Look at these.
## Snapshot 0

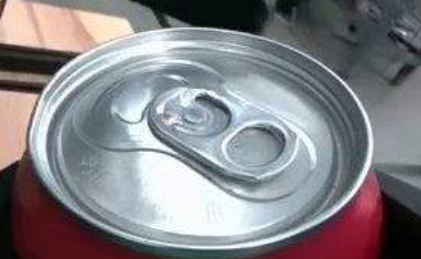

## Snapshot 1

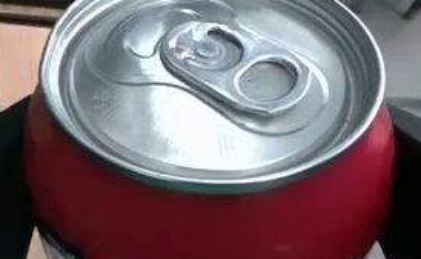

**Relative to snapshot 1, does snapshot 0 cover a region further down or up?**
Up.

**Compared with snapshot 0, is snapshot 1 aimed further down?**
Yes.

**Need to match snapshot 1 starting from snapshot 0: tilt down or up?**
Down.

